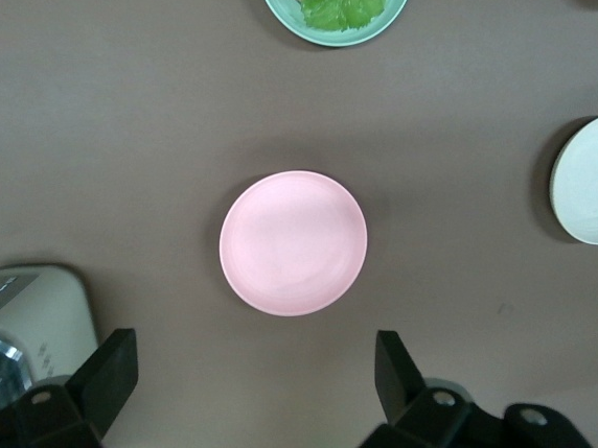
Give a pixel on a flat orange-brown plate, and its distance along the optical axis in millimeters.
not in the image

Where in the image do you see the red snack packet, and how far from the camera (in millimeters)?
not visible

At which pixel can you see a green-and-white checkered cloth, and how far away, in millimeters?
no green-and-white checkered cloth in view

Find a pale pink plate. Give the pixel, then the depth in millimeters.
column 294, row 243, 558 mm

